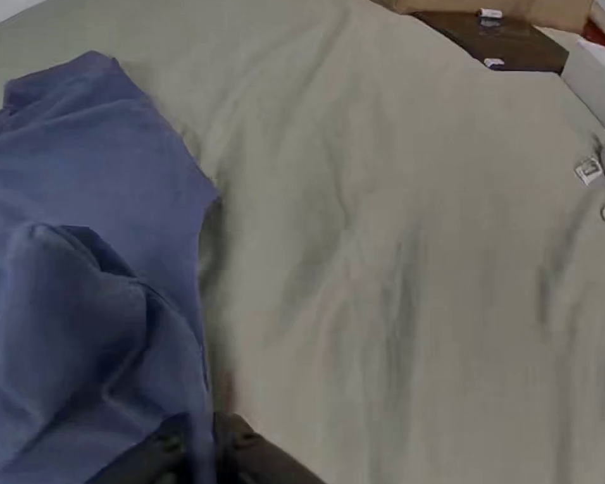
How far is the surface at (321, 272) located from the surface at (47, 176)? In centimetres, please.

around 22.5 cm

How far is the surface at (166, 186) located from the surface at (281, 321)? In centimetres, please.

around 12.2 cm

How far is the surface at (199, 133) located from the surface at (486, 130)? In centimetres, please.

around 25.6 cm

Depth to the surface at (172, 186), please. In centimetres, please.

around 23.4 cm

Estimate how far from the lens the surface at (199, 133) is. In centimetres, please.

around 27.8 cm

what depth is the surface at (281, 321) at
In centimetres, please.

around 19.7 cm

Find the distance between the surface at (47, 176) and the camera. In centimetres, please.

around 23.5 cm

Please report the distance between the lens and the surface at (166, 186). In centimetres, please.

around 23.4 cm

